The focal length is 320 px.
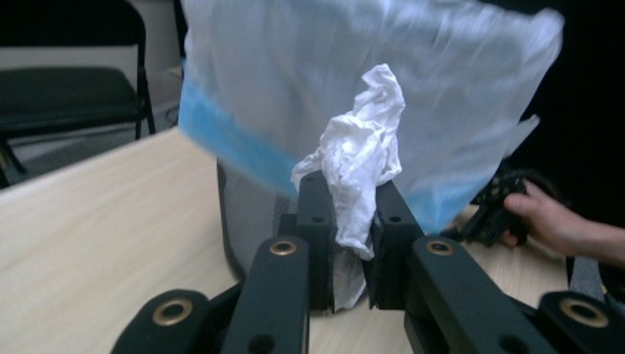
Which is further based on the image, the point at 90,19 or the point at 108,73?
the point at 108,73

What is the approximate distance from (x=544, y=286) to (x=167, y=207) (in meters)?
0.471

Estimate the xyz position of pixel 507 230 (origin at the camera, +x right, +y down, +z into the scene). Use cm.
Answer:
(25.1, 6.9, 40.9)

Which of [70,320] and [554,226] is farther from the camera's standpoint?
[554,226]

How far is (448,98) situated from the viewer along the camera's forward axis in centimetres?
15.4

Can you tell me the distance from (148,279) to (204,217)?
9.7cm

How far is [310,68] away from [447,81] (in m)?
0.064

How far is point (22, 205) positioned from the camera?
1.157 feet

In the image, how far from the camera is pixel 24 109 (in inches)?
35.61

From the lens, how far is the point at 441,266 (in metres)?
0.065

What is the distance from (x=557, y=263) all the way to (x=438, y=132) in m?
0.394

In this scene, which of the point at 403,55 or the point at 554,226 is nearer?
the point at 403,55

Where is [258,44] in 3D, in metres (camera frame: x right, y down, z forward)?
(-0.025, -0.061, 0.146)

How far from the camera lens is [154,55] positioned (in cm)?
170.8

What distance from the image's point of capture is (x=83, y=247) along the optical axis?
0.325 m

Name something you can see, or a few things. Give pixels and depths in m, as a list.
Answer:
- crumpled white tissue (358, 158): 0.092 m
- pale plastic bag (442, 81): 0.147 m

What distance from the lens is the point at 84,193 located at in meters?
0.382

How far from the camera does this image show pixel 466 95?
15.5 cm
